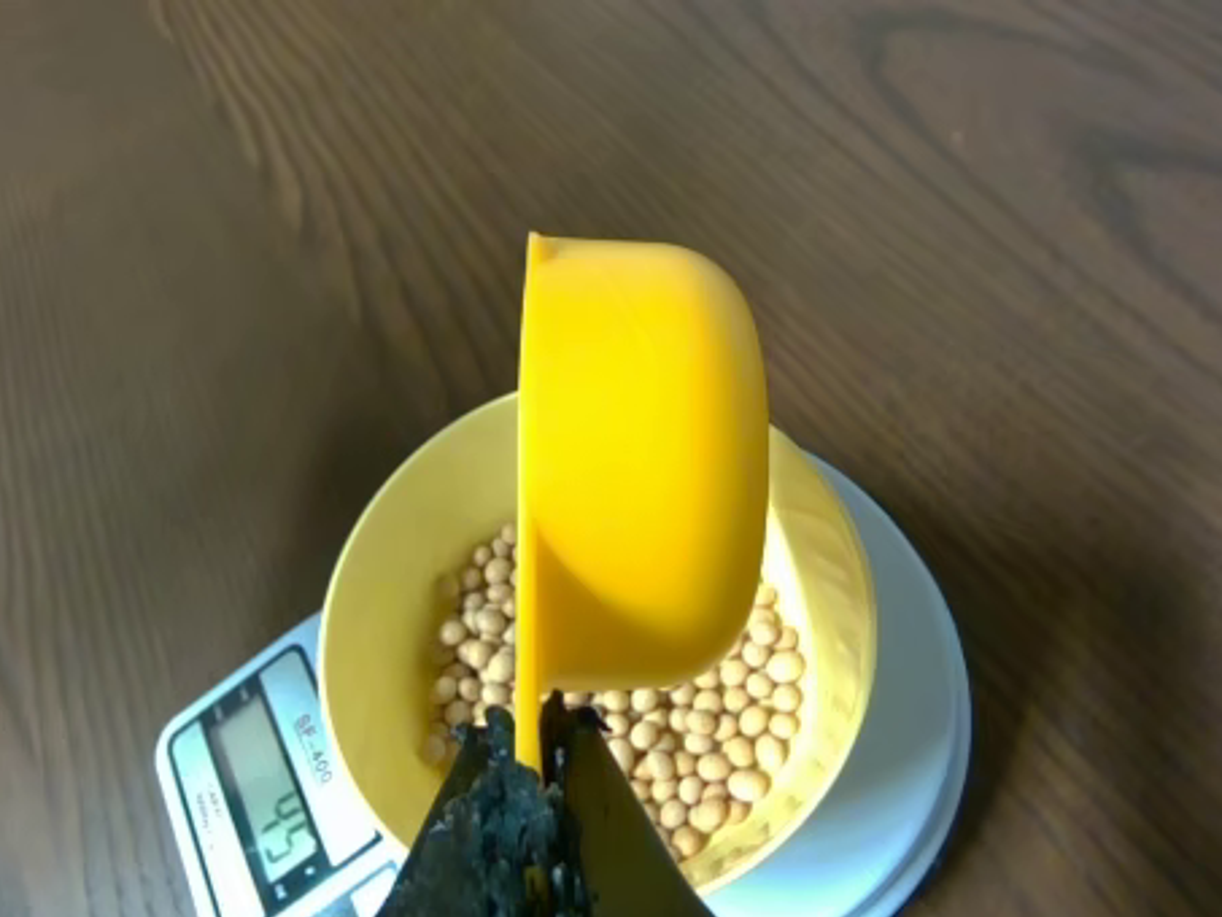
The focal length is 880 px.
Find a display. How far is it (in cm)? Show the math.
Position in the image: (249, 743)
Edge pixels: (239, 709), (293, 868)
Apparent span = sqrt((293 - 239)^2 + (868 - 709)^2) = 168 px
Actual span: about 5.1 cm
Depth = focal length * actual span / apparent span = 880 * 5.1 / 168 = 26.7 cm
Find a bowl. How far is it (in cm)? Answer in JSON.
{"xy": [441, 508], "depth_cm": 22.5}
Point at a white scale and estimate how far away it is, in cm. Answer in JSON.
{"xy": [289, 861], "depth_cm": 24.4}
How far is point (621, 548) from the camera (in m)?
0.094
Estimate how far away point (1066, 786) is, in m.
0.215
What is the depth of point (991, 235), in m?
0.299
